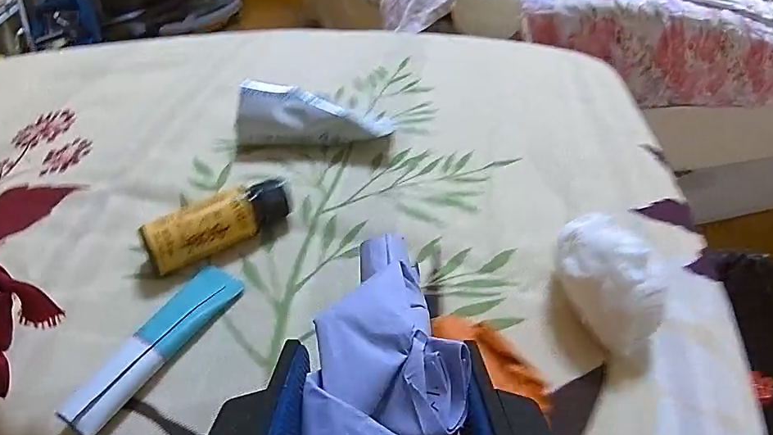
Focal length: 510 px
**Question:** Two claims: the yellow bottle located at (192, 233) is to the left of the white tissue wad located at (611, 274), or the yellow bottle located at (192, 233) is to the right of the white tissue wad, from the camera's view. Which direction appears in the true claim: left or right?
[A] left
[B] right
**Answer:** [A]

**Question:** If the image were flipped only top to bottom, which side of the white tissue wad would the yellow bottle located at (192, 233) be on, right or left?
[A] right
[B] left
**Answer:** [B]

